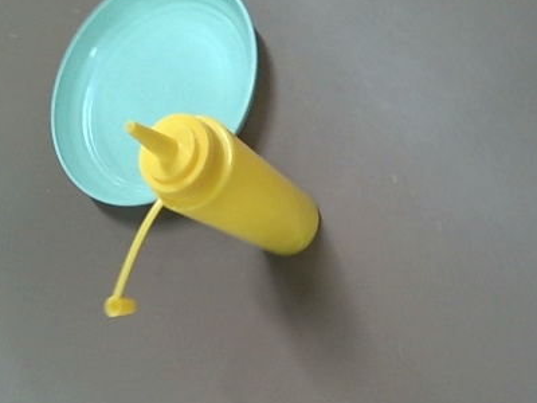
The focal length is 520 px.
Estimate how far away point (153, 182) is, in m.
0.235
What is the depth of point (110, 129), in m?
0.446
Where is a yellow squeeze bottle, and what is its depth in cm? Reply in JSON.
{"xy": [202, 172], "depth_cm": 22.7}
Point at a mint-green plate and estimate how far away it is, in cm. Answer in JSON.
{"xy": [165, 46], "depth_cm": 43.5}
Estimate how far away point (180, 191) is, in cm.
23.0
